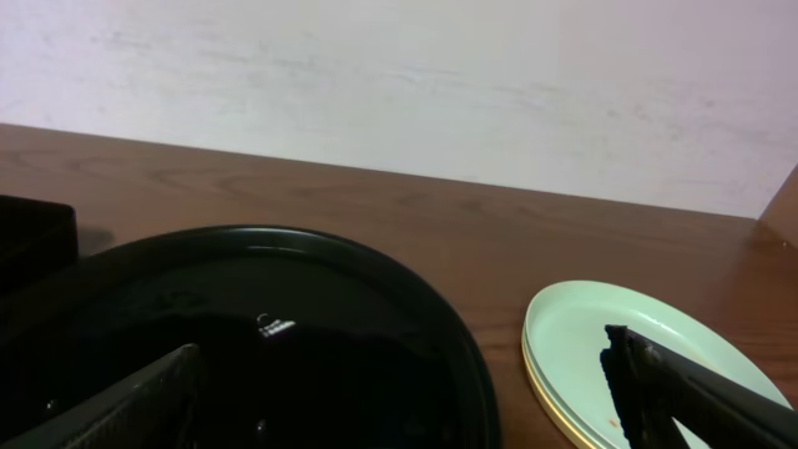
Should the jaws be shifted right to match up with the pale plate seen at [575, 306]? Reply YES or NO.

YES

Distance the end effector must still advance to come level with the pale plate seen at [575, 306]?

That'd be 0.237 m.

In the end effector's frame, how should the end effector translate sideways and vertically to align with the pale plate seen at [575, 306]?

It's 0.165 m to the right and 0.154 m down in the gripper's frame.

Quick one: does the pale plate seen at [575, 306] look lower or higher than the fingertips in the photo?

The pale plate seen at [575, 306] is higher in the photo.

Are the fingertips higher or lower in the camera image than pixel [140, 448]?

The fingertips are higher in the camera image.

